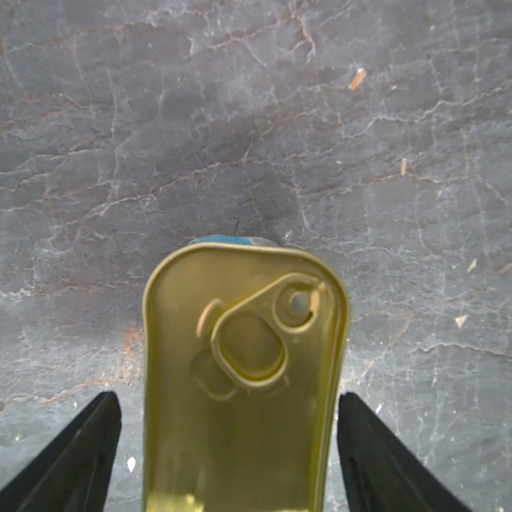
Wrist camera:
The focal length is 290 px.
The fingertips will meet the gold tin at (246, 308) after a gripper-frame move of one centimetre to the right, four centimetres up and zero centimetres back.
